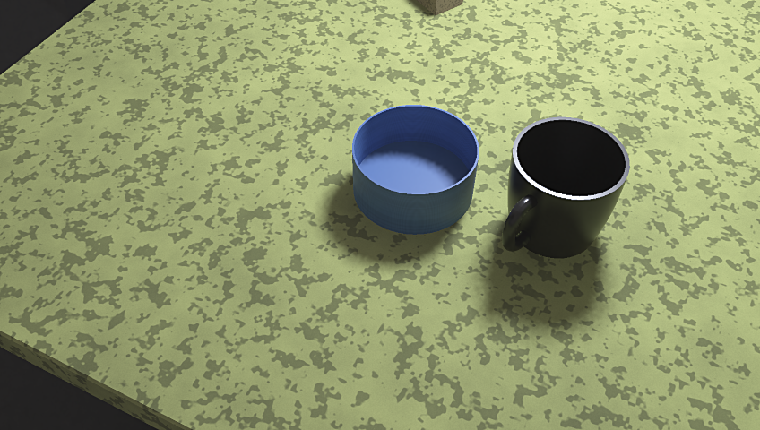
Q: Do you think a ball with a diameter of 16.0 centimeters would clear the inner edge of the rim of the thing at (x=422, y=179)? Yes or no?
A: no
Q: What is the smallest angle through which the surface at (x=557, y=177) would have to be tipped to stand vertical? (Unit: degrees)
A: 9
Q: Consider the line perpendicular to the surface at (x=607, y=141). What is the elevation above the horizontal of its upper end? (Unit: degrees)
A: 1
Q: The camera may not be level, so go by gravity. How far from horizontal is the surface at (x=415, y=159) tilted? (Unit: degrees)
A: 0
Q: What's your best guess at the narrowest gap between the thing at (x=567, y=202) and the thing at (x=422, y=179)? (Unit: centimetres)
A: 2.6
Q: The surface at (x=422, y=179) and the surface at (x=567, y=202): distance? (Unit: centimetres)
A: 14.3
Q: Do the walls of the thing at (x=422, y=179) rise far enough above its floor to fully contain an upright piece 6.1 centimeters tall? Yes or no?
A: no
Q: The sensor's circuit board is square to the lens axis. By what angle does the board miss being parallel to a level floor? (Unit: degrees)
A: 41
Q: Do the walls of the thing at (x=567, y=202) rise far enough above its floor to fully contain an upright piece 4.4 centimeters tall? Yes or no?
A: yes
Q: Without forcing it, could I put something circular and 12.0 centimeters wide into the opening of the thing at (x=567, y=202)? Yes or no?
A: no
